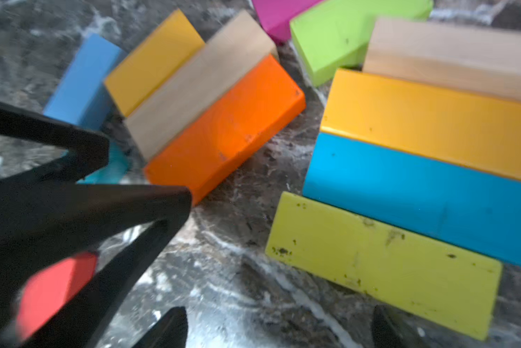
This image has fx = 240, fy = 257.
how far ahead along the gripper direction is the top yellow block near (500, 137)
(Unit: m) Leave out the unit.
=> 0.029
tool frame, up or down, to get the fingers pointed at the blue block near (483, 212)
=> up
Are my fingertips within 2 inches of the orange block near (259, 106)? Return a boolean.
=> false
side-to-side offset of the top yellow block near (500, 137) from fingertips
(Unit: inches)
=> right: 3.5
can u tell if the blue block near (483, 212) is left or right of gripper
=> right
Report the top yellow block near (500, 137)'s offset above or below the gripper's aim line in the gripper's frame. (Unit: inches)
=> up: 2.4
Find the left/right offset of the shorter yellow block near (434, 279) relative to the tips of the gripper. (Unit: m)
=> right: 0.062
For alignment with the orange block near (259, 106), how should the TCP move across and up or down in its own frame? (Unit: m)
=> left: 0.009, up: 0.066
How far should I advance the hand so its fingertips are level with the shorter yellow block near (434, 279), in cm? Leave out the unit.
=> 0.5
